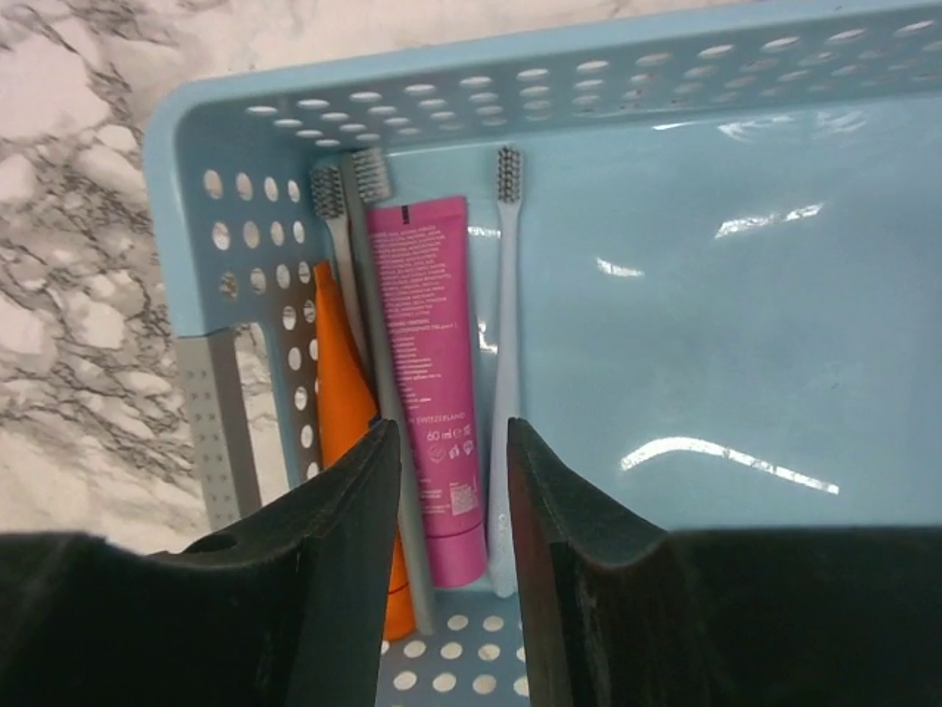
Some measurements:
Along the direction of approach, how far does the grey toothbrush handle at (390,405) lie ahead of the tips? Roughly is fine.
about 4 centimeters
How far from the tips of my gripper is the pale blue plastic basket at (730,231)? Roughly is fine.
about 13 centimeters
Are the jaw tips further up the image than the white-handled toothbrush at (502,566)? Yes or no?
yes
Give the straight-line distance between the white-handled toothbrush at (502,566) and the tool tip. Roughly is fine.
about 11 centimeters
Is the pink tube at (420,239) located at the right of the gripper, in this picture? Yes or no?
no
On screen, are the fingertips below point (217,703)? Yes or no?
no
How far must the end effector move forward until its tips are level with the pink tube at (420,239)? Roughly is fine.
about 10 centimeters
